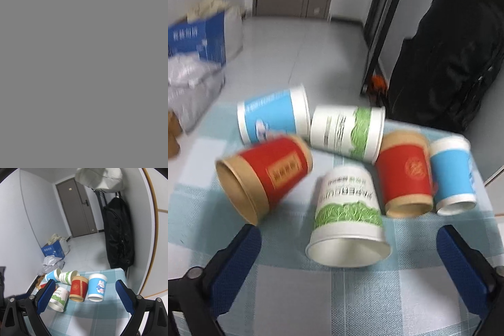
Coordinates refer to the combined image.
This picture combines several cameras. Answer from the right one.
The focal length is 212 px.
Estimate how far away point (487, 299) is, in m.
0.056
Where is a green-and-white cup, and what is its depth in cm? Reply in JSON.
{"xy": [346, 213], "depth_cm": 13.5}
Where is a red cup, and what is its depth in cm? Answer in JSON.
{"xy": [267, 176], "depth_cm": 14.1}
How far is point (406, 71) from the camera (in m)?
0.506
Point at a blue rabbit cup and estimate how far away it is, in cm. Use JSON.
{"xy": [452, 176], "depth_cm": 20.5}
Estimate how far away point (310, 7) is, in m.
1.792
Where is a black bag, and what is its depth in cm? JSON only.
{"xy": [450, 56], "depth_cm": 33.9}
